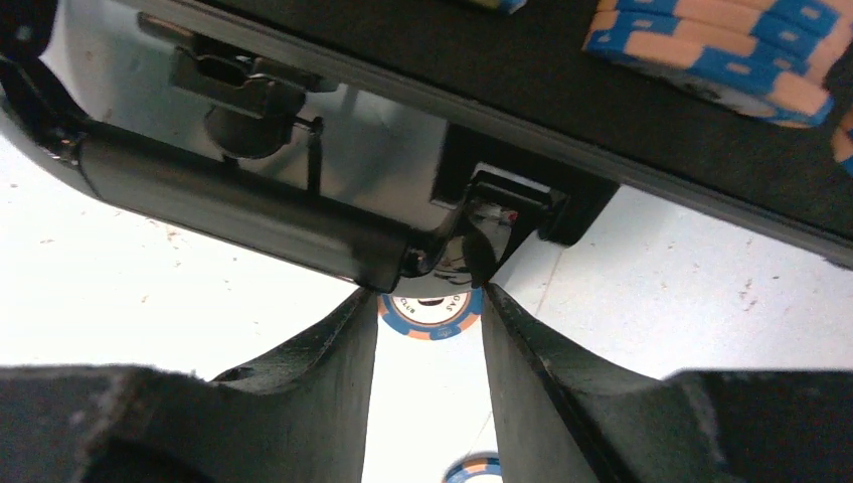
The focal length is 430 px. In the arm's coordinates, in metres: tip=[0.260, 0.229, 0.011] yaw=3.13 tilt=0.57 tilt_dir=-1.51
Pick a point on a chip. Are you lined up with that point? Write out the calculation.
Chip: pixel (765, 93)
Going straight down, the gripper lands at: (428, 290)
Gap right in the image ≈ 0.050 m
Gap up in the image ≈ 0.065 m
Image right, in the arm's axes = (cos(yaw), sin(yaw)) = (cos(3.13), sin(3.13)) = (-1.000, 0.012)
Image up, in the arm's axes = (-sin(yaw), cos(yaw)) = (-0.012, -1.000)
Move = gap right × image right + gap up × image up = 0.050 × (-1.000, 0.012) + 0.065 × (-0.012, -1.000) = (-0.051, -0.064) m
New position = tip + move = (0.260, 0.229) + (-0.051, -0.064) = (0.209, 0.165) m
Length of the move = √((-0.051)² + (-0.064)²) = 0.082 m
Lined up (within 0.02 m)? 0.082 ≥ 0.02, so no
